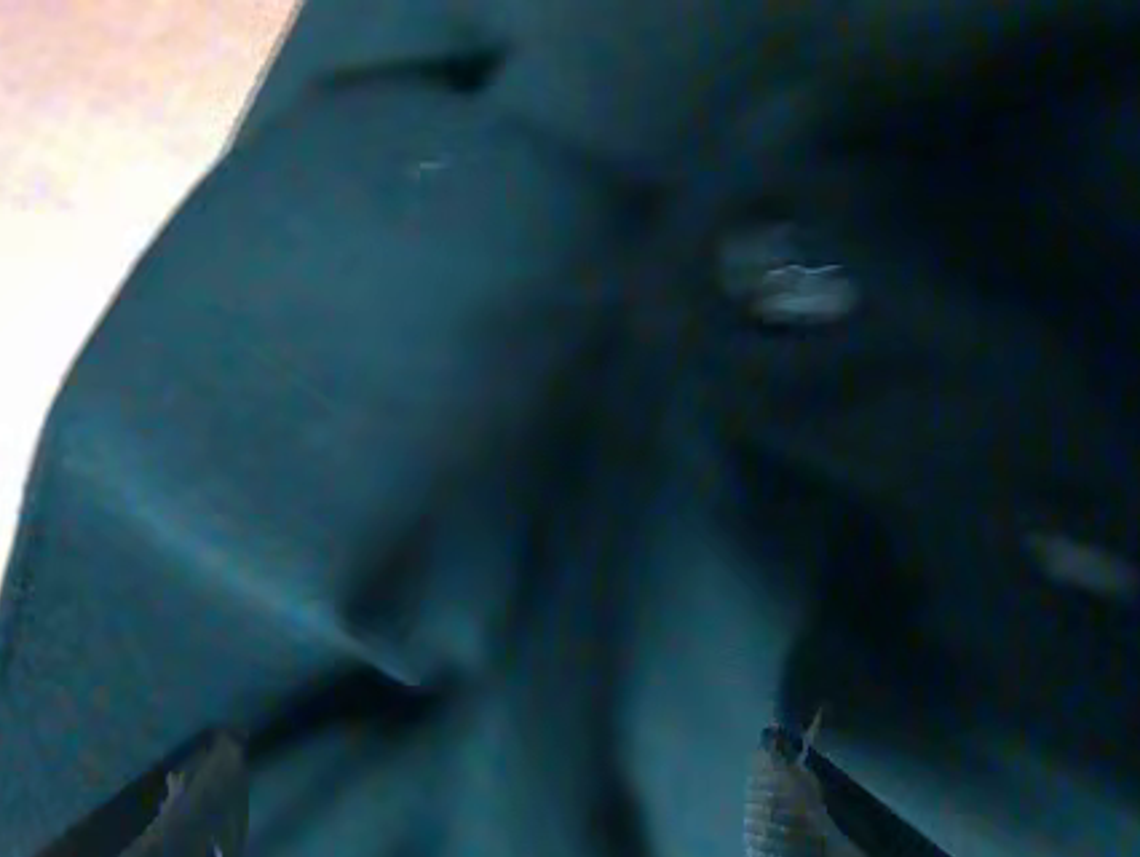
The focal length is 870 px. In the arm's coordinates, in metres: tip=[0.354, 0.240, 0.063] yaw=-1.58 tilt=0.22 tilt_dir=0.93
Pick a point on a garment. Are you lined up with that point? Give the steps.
Garment: at (448, 459)
Going straight down, the gripper lands at: (559, 587)
Offset right in the picture ≈ -0.019 m
Offset up in the picture ≈ 0.022 m
Picture right, in the arm's axes = (cos(yaw), sin(yaw)) = (cos(-1.58), sin(-1.58)) = (-0.009, -1.000)
Picture up, in the arm's axes = (-sin(yaw), cos(yaw)) = (1.000, -0.009)
Move = offset right × picture right + offset up × picture up = -0.019 × (-0.009, -1.000) + 0.022 × (1.000, -0.009) = (0.022, 0.019) m
Target = tip + move = (0.354, 0.240) + (0.022, 0.019) = (0.376, 0.259) m
Length of the move = √(0.022² + 0.019²) = 0.029 m
Lined up (within 0.02 m)? 0.029 ≥ 0.02, so no
